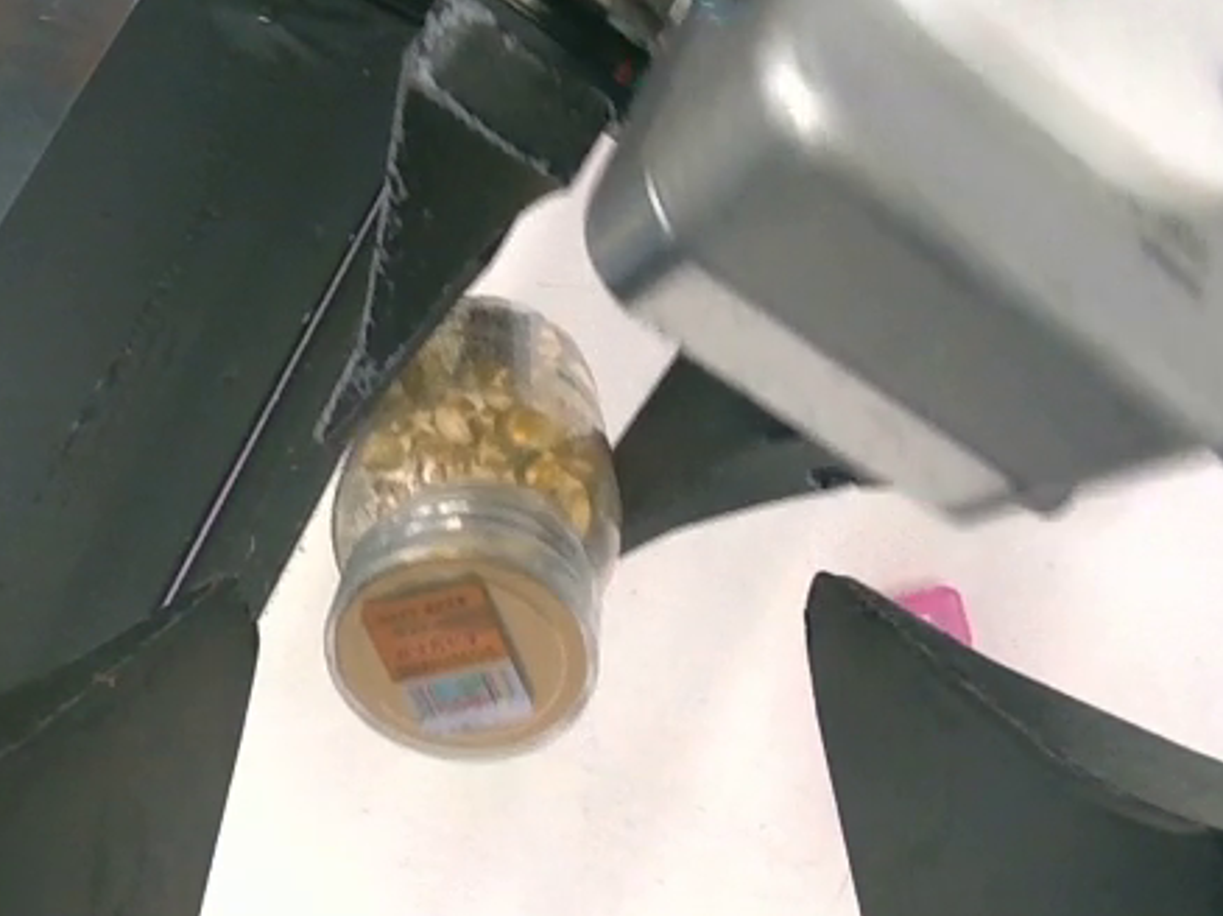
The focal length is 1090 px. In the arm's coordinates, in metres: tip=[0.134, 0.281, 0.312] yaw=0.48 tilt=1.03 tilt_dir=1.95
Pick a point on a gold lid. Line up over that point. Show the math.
Gold lid: at (459, 654)
Where the gripper would land: (523, 609)
Offset right in the picture ≈ -0.009 m
Offset up in the picture ≈ -0.007 m
Picture right, in the arm's axes = (cos(yaw), sin(yaw)) = (cos(0.48), sin(0.48)) = (0.887, 0.462)
Picture up, in the arm's axes = (-sin(yaw), cos(yaw)) = (-0.462, 0.887)
Move = offset right · picture right + offset up · picture up = -0.009 · (0.887, 0.462) + (-0.007) · (-0.462, 0.887) = (-0.005, -0.010) m
New position = tip + move = (0.134, 0.281) + (-0.005, -0.010) = (0.129, 0.271) m
Distance to move = √((-0.005)² + (-0.010)²) = 0.011 m
Already lined up (within 0.02 m)? 0.011 < 0.02, so yes
